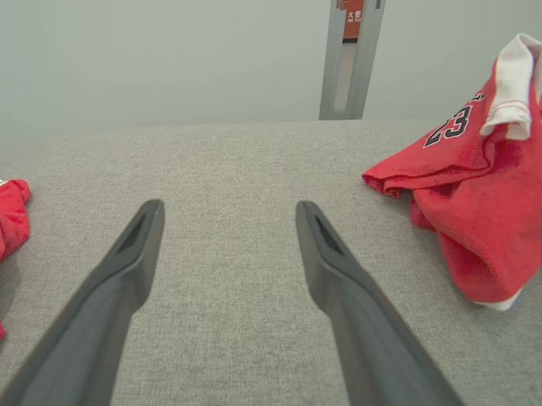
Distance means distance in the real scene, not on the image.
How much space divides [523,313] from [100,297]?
0.773 feet

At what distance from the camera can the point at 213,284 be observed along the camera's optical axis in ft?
0.70

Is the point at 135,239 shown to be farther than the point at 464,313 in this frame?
No

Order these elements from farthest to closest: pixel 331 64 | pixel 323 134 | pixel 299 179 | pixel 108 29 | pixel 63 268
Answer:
pixel 331 64 > pixel 108 29 > pixel 323 134 > pixel 299 179 > pixel 63 268

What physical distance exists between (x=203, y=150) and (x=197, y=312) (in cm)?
20.6

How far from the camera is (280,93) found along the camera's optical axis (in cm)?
70.8

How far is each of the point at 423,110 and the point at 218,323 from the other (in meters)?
0.73

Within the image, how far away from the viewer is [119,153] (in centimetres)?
35.4

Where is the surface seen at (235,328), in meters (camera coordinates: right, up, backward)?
(-0.021, -0.073, -0.192)

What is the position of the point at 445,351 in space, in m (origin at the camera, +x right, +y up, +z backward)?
(0.092, -0.079, -0.190)

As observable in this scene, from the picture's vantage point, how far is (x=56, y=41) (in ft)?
1.90

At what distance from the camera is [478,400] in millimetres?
173

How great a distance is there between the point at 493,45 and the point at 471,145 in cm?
63.7

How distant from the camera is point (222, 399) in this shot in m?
0.16

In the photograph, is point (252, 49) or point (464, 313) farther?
point (252, 49)

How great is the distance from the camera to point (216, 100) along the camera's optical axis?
69.5 centimetres

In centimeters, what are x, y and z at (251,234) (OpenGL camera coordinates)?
(-1.5, -2.4, -24.9)

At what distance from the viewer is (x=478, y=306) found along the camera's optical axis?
0.694 ft

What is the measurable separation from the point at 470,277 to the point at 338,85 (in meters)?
0.60

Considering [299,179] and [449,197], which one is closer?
[449,197]

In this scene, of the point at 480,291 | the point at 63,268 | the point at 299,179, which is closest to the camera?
the point at 480,291

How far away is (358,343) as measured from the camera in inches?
2.75

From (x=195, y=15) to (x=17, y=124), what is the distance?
470mm
